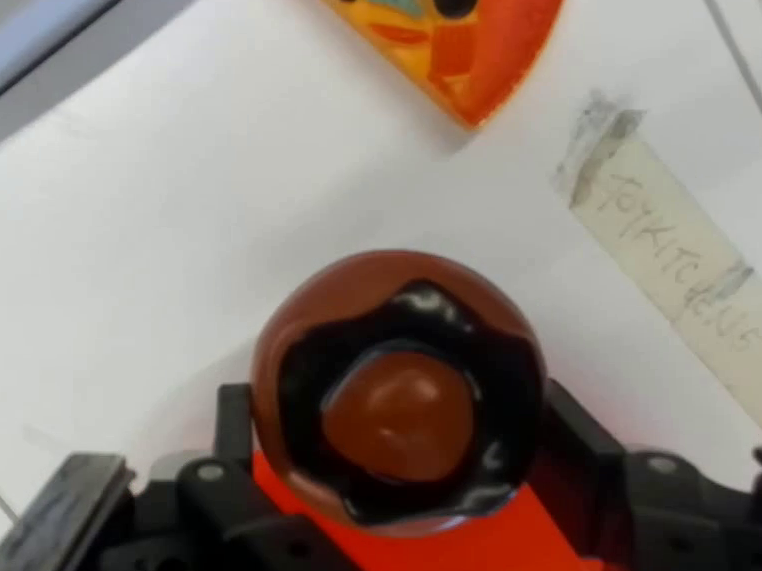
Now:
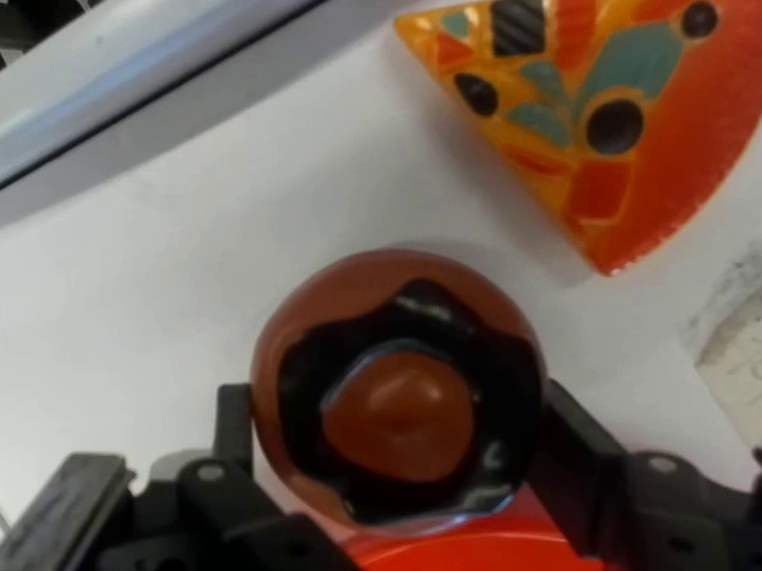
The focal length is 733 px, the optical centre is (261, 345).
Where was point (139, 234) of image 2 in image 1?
[70, 166]
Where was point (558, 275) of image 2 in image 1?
[437, 141]
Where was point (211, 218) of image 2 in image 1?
[132, 141]
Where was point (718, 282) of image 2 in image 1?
[573, 129]
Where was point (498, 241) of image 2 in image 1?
[384, 122]
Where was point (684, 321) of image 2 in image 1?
[552, 169]
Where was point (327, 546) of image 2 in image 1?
on the gripper
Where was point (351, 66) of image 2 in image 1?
out of view
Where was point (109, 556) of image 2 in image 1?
on the gripper
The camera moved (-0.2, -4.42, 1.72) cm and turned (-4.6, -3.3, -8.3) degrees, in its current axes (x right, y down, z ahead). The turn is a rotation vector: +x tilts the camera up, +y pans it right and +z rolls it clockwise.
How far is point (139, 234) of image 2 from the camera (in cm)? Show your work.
Match in image 1: (70, 166)
Lens distortion: small
With the camera's turn undone = (70, 166) rotated by (4.6, 3.3, 8.3) degrees = (143, 82)
Parallax in y = 82 − 234 = -152 px
Pixels from centre = 82 − 345 = -263 px
Depth = (focal length × move down − pixels from centre × move ahead) ÷ parallax = (733 × (-4.42) − (-263) × 1.72) ÷ (-152) = (-3239.86 − (-452.36)) ÷ (-152) = -2787.5 ÷ (-152) = 18.3 cm
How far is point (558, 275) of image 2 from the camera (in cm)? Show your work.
Match in image 1: (437, 141)
Lens distortion: small
With the camera's turn undone = (437, 141) rotated by (4.6, 3.3, 8.3) degrees = (521, 104)
Parallax in y = 104 − 275 = -171 px
Pixels from centre = 104 − 345 = -241 px
Depth = (focal length × move down − pixels from centre × move ahead) ÷ parallax = (733 × (-4.42) − (-241) × 1.72) ÷ (-171) = (-3239.86 − (-414.52)) ÷ (-171) = -2825.34 ÷ (-171) = 16.5 cm
